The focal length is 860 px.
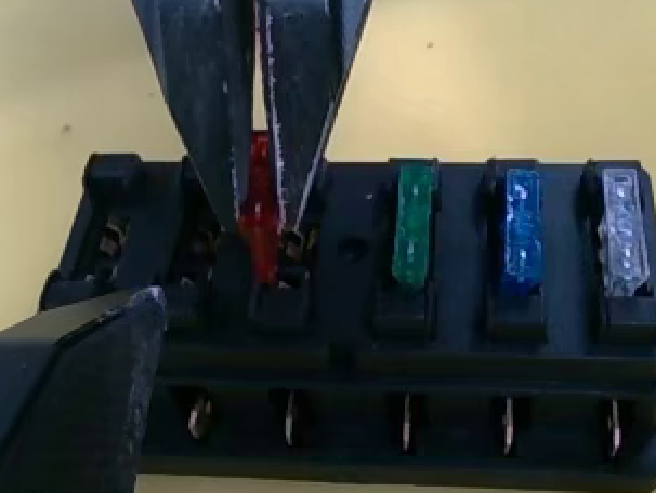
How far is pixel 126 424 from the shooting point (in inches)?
3.43

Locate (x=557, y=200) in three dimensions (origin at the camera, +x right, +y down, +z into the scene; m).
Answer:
(0.034, -0.007, 0.126)

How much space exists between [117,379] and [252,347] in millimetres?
33

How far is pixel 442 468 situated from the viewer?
0.123m

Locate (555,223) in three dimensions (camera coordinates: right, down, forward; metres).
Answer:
(0.033, -0.003, 0.124)

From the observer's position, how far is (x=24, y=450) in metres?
0.066

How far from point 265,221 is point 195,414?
0.034m

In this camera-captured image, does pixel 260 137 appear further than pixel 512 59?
No

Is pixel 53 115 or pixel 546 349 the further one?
pixel 53 115

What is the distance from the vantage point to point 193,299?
117 mm

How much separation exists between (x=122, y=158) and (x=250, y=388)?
0.041m

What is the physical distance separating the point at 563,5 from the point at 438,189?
88mm

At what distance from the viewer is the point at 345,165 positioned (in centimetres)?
13.1

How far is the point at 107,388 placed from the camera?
0.082m

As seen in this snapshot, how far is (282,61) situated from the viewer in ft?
0.330

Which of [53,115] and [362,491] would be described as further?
[53,115]

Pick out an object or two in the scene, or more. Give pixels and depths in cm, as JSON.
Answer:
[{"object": "fuse box", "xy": [386, 327], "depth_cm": 11.4}, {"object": "red fuse", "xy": [258, 195], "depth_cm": 11.1}]

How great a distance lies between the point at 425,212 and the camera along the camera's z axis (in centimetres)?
11.9
